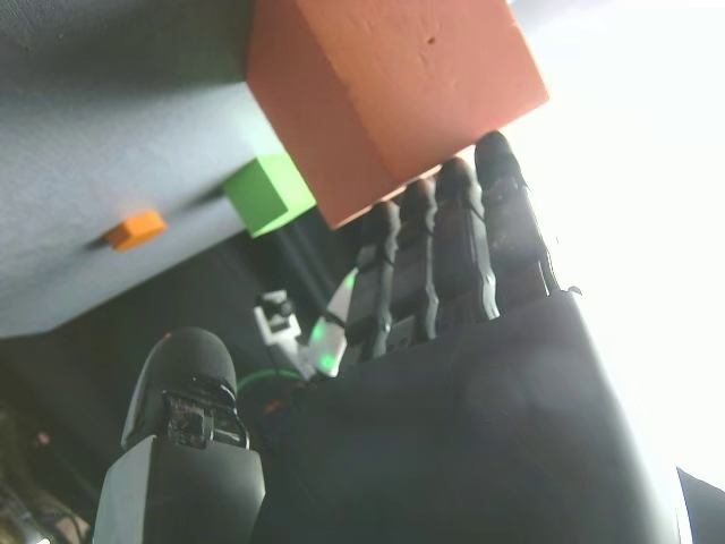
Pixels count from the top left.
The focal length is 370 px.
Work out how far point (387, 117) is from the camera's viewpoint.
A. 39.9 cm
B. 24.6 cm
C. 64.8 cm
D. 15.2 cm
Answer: D. 15.2 cm
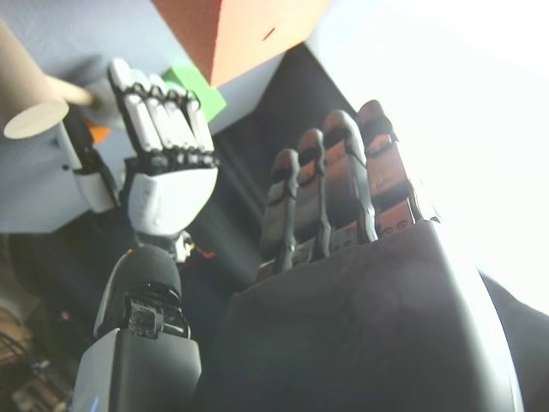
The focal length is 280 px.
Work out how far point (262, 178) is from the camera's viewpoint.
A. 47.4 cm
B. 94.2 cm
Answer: B. 94.2 cm
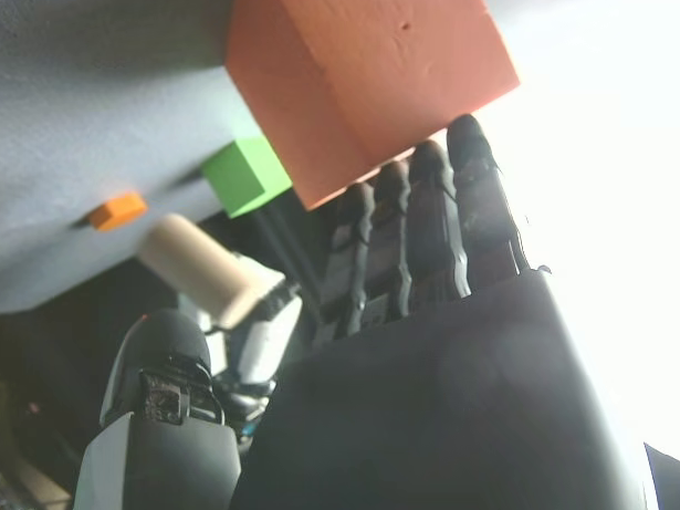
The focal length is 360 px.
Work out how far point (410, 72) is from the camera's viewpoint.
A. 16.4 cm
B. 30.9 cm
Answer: A. 16.4 cm
